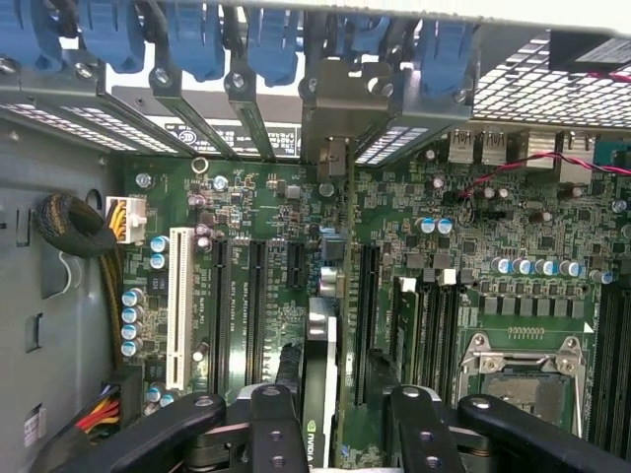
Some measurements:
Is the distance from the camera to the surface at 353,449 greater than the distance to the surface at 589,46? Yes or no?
yes
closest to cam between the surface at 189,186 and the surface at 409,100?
surface at 409,100
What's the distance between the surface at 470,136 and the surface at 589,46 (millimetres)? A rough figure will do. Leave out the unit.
125
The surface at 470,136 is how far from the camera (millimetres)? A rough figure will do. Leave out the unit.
202
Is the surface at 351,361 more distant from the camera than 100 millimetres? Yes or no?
yes
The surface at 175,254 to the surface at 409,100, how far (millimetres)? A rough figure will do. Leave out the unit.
147
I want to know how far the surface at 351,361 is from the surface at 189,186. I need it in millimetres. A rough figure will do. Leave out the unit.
132
